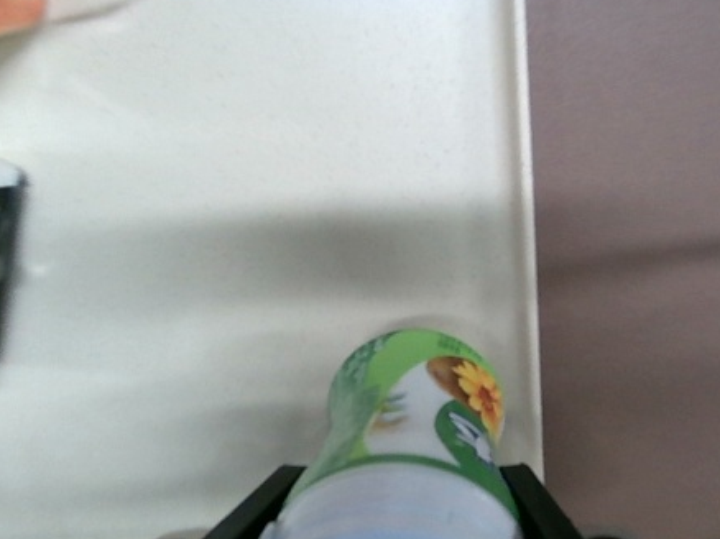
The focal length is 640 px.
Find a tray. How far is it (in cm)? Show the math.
Position in the image: (272, 153)
Edges: (22, 234), (531, 234)
Size in the image = 531 - 22 = 509 px
Actual size ≈ 17.5 cm
Depth = focal length × actual size / size in the image = 640 × 17.5 / 509 = 22.0 cm
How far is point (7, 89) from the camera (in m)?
0.205
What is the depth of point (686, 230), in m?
0.216
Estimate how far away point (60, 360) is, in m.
0.228
